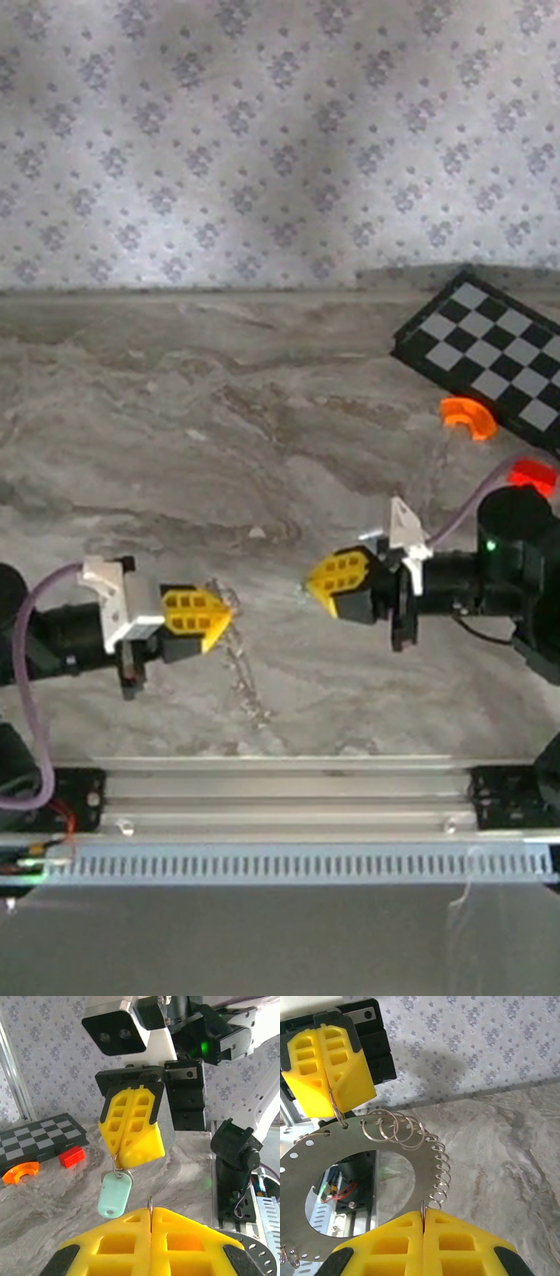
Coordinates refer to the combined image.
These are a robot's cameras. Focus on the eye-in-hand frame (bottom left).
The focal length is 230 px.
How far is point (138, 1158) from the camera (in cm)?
17.2
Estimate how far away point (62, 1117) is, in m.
0.769
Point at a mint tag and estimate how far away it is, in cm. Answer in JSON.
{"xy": [115, 1195], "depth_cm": 16.6}
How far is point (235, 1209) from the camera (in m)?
0.438
